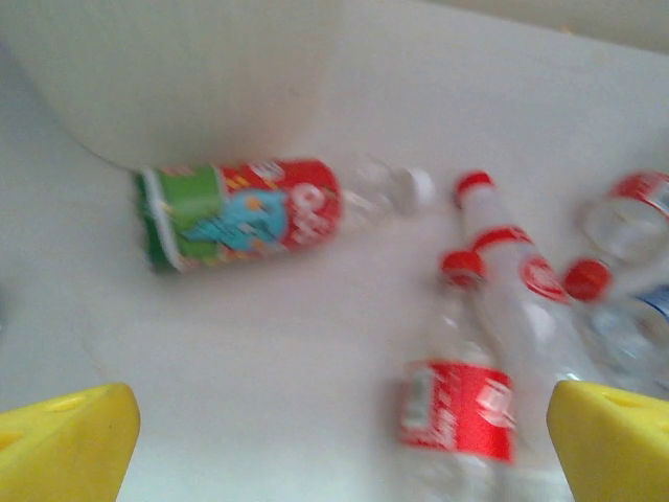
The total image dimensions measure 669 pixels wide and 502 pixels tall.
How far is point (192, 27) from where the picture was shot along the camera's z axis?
0.194 metres

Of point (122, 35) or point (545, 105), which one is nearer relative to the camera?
point (122, 35)

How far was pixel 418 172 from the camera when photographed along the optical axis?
31.4 centimetres

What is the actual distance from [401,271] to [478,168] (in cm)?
13.5

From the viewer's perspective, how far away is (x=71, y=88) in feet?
0.751

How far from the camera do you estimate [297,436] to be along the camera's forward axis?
0.249 meters

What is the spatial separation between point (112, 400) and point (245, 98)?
20.9cm

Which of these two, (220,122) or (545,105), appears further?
(545,105)

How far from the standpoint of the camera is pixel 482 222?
1.020 ft

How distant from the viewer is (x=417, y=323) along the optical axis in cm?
29.6

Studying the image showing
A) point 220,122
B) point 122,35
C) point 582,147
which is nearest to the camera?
point 122,35

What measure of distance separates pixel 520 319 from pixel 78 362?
0.892 ft

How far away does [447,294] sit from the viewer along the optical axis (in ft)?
0.941

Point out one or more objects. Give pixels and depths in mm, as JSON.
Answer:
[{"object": "red-labelled bottle", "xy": [460, 403], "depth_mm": 218}, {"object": "red-and-green-labelled bottle", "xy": [246, 208], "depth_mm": 238}]

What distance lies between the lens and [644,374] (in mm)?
269

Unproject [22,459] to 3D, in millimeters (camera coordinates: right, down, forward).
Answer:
(-48, 32, 63)

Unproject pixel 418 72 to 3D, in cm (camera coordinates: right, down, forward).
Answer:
(8.5, -18.1, 41.6)

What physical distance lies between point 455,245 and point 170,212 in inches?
8.54
